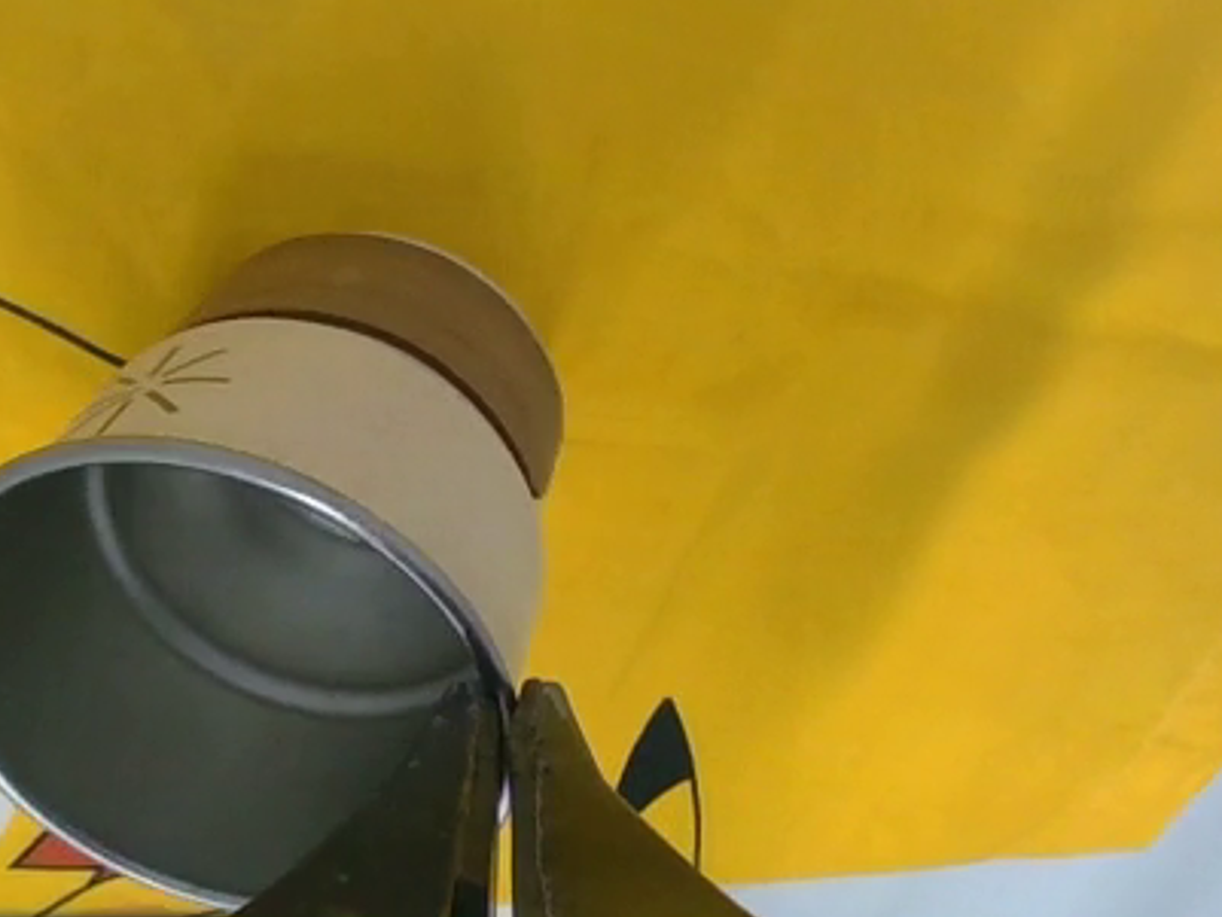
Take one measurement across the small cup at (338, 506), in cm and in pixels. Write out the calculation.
Real size ~ 10.3 cm
Edge pixels: (0, 785), (539, 342)
Size in pixels = sqrt((539 - 0)**2 + (785 - 342)**2) = 698 px
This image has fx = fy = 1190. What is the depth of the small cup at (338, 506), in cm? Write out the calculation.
Depth = focal length * real size / size in pixels = 1190 * 10.3 / 698 = 17.6 cm
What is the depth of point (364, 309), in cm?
16.6
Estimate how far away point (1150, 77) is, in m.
0.219
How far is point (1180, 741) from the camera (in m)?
0.378
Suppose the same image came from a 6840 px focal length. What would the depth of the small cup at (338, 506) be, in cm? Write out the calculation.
Depth = focal length * real size / size in pixels = 6840 * 10.3 / 698 = 100.9 cm
